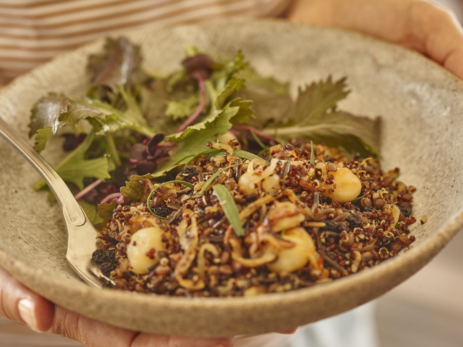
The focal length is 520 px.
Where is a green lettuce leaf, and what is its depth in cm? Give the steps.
Location: (86, 111)
Edge pixels: (31, 115), (144, 118)
Span in the image = √((144 − 31)² + (118 − 115)²) = 113 px
True span ≈ 5.2 cm
Depth = focal length × true span ÷ span in the image = 520 × 5.2 ÷ 113 = 23.9 cm
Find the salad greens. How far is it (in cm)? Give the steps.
Location: (164, 113)
Edge pixels: (31, 133), (378, 120)
Span in the image = √((378 − 31)² + (133 − 120)²) = 347 px
True span ≈ 17.0 cm
Depth = focal length × true span ÷ span in the image = 520 × 17.0 ÷ 347 = 25.5 cm
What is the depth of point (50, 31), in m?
0.31
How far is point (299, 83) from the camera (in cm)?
31.0
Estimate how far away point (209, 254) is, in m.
0.18
